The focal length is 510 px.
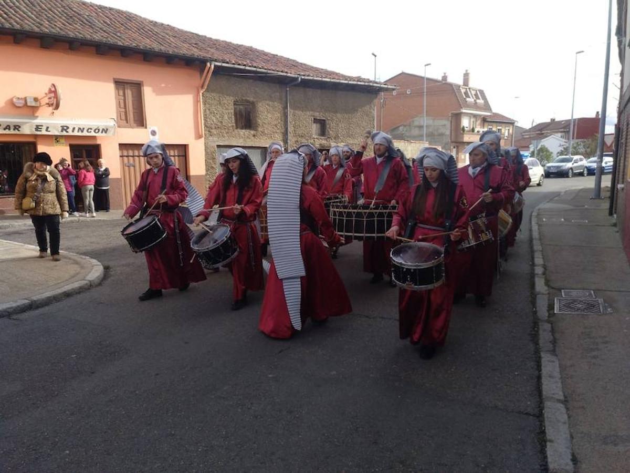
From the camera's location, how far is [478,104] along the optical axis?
55.9 m

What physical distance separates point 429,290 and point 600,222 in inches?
397

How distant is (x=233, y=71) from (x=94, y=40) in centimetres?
579

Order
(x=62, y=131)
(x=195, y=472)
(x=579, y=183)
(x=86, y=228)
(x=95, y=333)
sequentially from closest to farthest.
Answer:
(x=195, y=472)
(x=95, y=333)
(x=86, y=228)
(x=62, y=131)
(x=579, y=183)

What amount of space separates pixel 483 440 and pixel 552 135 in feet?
266

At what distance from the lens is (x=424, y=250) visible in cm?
423

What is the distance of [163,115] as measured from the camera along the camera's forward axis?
62.3 feet

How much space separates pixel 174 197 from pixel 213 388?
117 inches

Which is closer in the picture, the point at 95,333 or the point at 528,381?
the point at 528,381

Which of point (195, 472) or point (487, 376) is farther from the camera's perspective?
point (487, 376)

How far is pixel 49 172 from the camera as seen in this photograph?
8.59 metres

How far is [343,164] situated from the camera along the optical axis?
30.7 ft

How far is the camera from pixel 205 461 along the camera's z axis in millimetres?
3027

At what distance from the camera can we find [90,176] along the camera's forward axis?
1575 centimetres

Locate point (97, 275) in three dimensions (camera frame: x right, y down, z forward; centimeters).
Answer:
(-320, 57, 752)

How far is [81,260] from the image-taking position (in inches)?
335

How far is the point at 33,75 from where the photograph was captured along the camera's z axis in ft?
51.6

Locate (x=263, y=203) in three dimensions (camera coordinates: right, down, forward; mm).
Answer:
(-670, -430, 6676)

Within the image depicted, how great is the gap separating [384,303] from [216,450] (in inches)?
134

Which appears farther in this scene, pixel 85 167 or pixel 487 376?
pixel 85 167

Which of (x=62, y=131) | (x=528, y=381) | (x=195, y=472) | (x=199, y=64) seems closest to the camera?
(x=195, y=472)

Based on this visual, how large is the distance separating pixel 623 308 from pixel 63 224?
541 inches

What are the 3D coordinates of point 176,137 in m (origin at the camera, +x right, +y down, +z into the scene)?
(-5.29, -3.77, 19.42)
